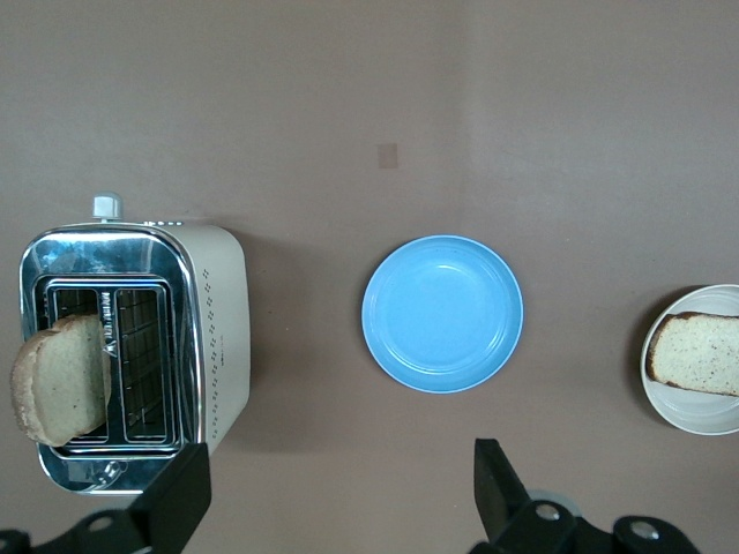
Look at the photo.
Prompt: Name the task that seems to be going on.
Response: Moving bread between a toaster and plates

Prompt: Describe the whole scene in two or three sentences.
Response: A chrome and off-white toaster stands on the left of a plain greyish-brown surface, with a slice of bread sticking out of one of its two slots. An empty blue plate is near the middle, and a white plate holding another slice of bread is at the right edge. Black gripper parts reach in from the bottom of the picture.

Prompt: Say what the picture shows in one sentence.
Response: The picture shows a two-slot toaster with bread in it, an empty blue plate and a white plate with a slice of bread, seen from above with a black gripper at the bottom edge.

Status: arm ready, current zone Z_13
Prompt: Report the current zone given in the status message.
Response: Z_13

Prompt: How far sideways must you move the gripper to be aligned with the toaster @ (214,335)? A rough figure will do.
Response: Best guess: 14 cm left.

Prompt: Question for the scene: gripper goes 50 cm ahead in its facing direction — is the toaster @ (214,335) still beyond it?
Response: No.

